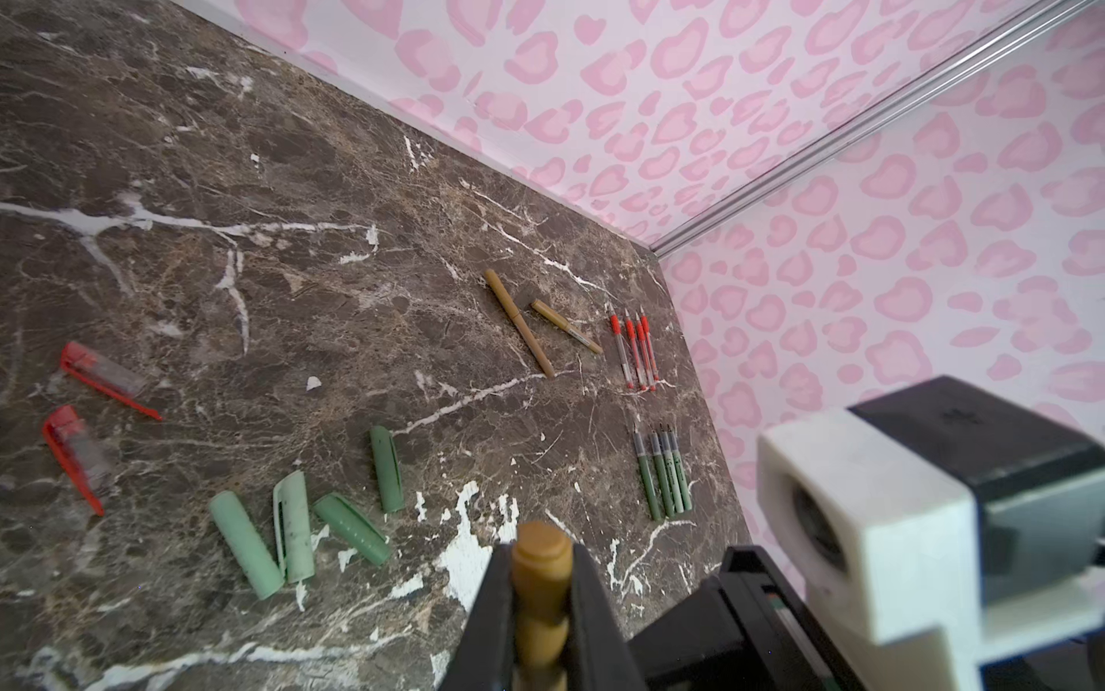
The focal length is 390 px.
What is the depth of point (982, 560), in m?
0.065
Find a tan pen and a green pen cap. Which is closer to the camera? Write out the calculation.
Tan pen: pixel (489, 274), depth ≈ 43.6 cm
Green pen cap: pixel (228, 512), depth ≈ 20.9 cm
Comparison: 20.9 < 43.6
Answer: green pen cap
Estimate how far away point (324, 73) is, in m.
0.383
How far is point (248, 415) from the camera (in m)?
0.243
